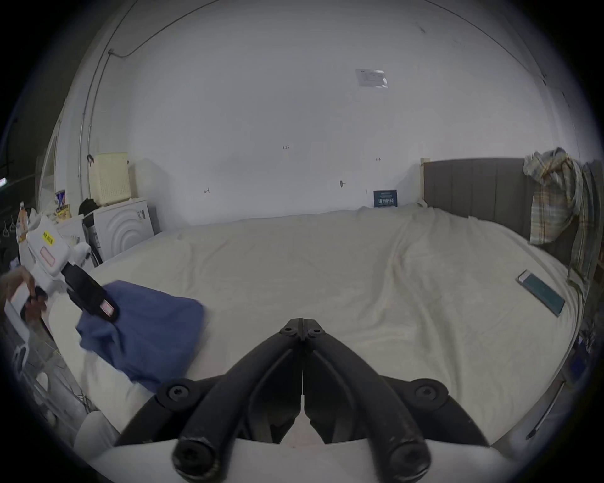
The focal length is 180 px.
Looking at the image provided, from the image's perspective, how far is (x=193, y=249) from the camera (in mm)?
633

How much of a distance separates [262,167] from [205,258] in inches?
32.61

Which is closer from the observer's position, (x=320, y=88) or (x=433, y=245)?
(x=433, y=245)

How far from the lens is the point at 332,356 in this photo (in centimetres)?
6.4

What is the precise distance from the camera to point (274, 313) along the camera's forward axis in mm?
284

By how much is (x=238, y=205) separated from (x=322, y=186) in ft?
2.016

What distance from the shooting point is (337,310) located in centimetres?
27.7

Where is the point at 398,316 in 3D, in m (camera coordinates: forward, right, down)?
(0.235, 0.149, 0.115)

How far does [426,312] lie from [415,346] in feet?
0.236

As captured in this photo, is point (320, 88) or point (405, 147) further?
point (405, 147)

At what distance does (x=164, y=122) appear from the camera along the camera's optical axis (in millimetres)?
1026

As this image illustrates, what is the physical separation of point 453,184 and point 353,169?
2.085 feet

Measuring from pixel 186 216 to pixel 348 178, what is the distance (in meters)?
1.296

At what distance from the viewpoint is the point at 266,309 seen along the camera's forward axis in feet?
0.971

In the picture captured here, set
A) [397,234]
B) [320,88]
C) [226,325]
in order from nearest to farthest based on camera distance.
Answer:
[226,325]
[397,234]
[320,88]

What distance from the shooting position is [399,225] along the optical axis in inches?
24.50

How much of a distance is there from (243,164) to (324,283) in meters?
1.097

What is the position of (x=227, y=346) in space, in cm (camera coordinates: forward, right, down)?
(22.0, -10.9, 15.4)

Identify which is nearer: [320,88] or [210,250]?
[210,250]

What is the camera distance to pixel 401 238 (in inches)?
19.57

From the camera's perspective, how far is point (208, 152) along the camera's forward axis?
1.114m

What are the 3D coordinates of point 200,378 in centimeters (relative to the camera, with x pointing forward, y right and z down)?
(16.4, -13.3, 17.9)

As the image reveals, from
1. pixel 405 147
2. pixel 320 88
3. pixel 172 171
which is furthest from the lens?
pixel 172 171
